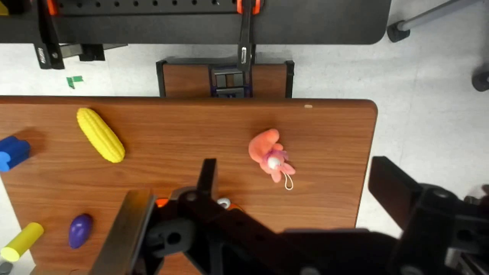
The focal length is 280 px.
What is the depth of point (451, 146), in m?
1.217
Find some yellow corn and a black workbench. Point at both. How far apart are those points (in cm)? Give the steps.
Yellow corn: pixel (100, 134), depth ≈ 41.7 cm
Black workbench: pixel (324, 23), depth ≈ 35.2 cm
Offset in the image plane ≈ 34.5 cm
Depth offset = 41.7 - 35.2 = 6.5 cm
Distance = √(offset in the image plane² + depth offset²) = √(34.5² + 6.5²) = 35.1 cm
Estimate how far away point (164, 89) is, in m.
1.132
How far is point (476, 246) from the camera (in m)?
0.114
